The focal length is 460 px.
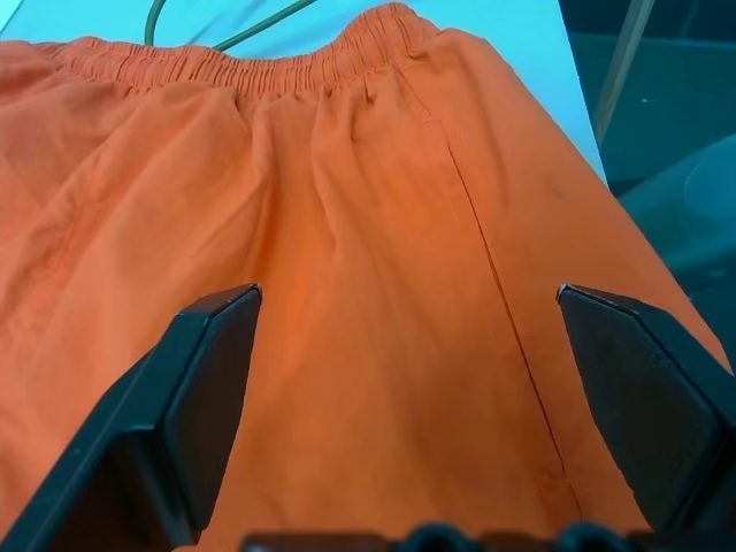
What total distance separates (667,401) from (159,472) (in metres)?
0.075

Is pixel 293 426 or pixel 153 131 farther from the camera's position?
pixel 153 131

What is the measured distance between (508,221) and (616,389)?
0.085m

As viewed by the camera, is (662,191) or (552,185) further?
(662,191)

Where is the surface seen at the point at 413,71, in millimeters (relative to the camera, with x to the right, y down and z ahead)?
(22, -93, 206)

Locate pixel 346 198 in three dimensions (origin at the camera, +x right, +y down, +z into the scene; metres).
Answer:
(-0.008, -0.032, 0.183)

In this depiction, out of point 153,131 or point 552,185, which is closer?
point 552,185

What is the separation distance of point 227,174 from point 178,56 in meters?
0.104

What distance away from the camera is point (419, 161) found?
18.3 centimetres

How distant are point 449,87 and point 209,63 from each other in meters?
0.137

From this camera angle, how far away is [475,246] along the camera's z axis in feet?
0.536

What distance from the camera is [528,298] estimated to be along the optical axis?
148mm

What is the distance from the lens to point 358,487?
13.3 cm

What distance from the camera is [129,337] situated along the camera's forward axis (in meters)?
0.159

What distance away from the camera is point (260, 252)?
0.584 ft

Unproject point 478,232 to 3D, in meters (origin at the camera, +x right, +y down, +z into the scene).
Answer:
(0.041, -0.016, 0.165)

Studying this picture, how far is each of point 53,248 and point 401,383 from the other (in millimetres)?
158

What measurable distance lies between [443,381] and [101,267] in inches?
5.31

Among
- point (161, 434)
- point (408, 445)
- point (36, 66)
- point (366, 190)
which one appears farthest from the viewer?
point (36, 66)

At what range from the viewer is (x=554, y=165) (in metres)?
0.158

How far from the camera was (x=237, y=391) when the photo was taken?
0.089m

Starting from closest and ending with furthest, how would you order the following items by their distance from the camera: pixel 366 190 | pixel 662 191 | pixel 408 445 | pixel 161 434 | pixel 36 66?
pixel 161 434 < pixel 408 445 < pixel 366 190 < pixel 36 66 < pixel 662 191

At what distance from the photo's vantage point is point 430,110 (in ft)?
0.627
